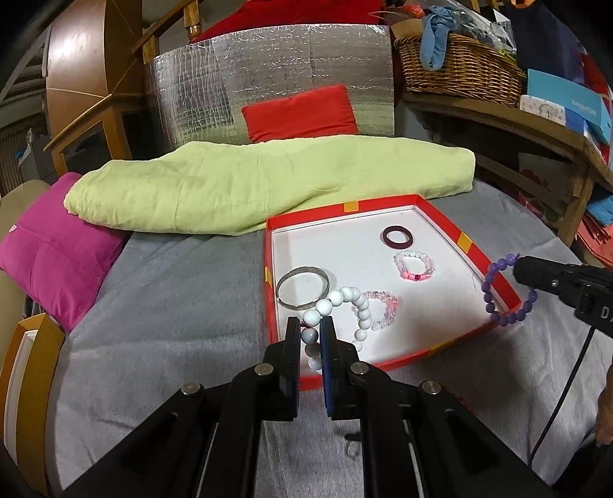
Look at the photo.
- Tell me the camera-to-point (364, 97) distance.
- roughly 77.5 cm
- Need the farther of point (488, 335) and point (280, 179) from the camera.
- point (280, 179)
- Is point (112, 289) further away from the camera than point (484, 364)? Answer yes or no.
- yes
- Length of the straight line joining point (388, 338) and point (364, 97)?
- roughly 96.3 cm
